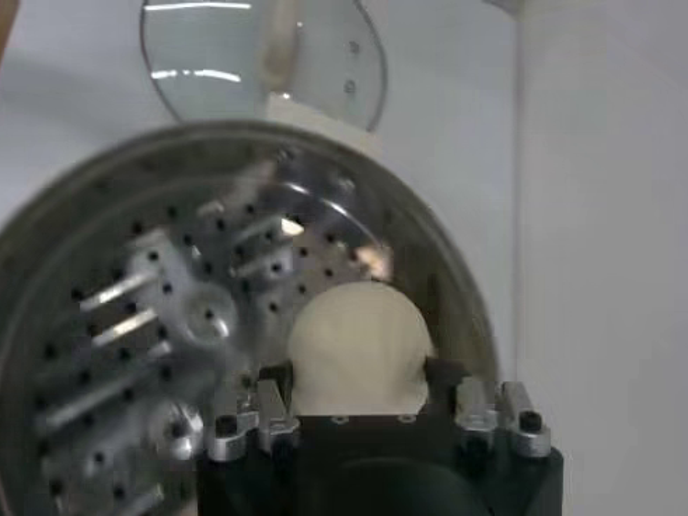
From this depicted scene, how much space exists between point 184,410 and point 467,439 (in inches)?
8.08

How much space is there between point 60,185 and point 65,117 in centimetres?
27.1

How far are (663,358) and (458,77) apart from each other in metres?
0.420

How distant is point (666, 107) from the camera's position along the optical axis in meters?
0.459

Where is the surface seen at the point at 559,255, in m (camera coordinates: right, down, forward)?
(0.255, -0.002, 0.547)

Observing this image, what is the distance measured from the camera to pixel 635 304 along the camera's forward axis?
1.469ft

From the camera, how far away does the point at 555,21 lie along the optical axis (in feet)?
2.065

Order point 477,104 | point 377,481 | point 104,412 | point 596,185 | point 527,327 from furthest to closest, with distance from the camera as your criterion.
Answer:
1. point 477,104
2. point 527,327
3. point 596,185
4. point 104,412
5. point 377,481

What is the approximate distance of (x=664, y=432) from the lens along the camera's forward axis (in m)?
0.398

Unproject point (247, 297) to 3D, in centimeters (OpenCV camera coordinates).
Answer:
(-6.8, 2.8, 32.3)

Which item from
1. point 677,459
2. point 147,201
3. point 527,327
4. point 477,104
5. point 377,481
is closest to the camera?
point 377,481

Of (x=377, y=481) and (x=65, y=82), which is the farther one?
(x=65, y=82)

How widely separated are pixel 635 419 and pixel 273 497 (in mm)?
422

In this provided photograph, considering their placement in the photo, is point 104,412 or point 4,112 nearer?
point 104,412

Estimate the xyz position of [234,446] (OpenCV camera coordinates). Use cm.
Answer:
(-3.4, 5.9, 14.2)

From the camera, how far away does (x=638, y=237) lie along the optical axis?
459 mm

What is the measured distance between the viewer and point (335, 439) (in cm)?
15.3

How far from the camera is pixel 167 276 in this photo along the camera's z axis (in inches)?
12.13

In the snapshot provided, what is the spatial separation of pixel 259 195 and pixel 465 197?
0.338 metres

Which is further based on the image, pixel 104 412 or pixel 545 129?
pixel 545 129

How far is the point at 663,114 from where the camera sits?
46.1 centimetres

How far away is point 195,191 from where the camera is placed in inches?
12.69

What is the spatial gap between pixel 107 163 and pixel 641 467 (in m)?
0.489
